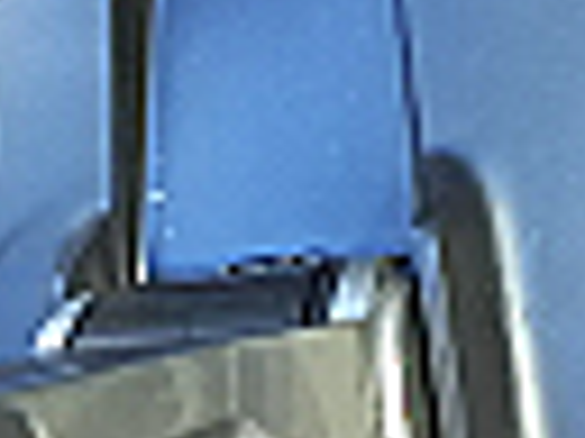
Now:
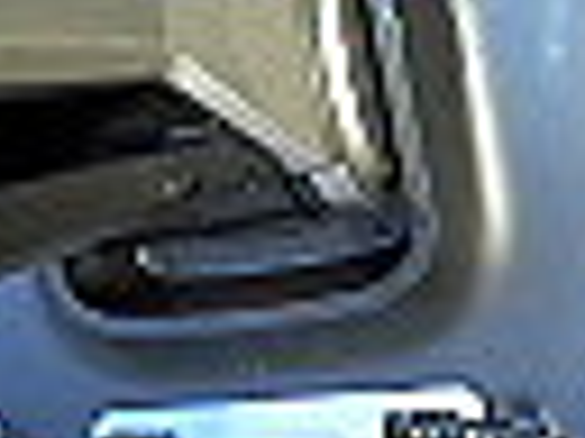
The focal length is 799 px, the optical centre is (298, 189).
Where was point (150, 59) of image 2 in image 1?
[215, 431]
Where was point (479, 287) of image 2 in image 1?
out of view
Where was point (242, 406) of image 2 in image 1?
out of view
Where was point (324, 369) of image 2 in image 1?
out of view
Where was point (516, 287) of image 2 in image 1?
out of view
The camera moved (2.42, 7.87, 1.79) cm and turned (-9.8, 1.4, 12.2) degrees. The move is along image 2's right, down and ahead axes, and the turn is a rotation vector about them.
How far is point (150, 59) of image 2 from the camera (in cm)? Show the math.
Same point in image 1: (215, 431)
Lens distortion: small
With the camera's turn undone = (215, 431) rotated by (9.8, -1.4, -12.2) degrees = (236, 303)
Disparity in y = 303 - 59 = 244 px
Pixels from centre = 303 - 189 = 114 px
Depth = (focal length × move down - pixels from centre × move ahead) / disparity = (799 × 7.87 - 114 × 1.79) / 244 = (6288.13 - 204.06) / 244 = 6084.07 / 244 = 24.9 cm
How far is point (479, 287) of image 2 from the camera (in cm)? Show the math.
Same point in image 1: out of view, so can't triangulate
Depth ≈ 39.6 cm
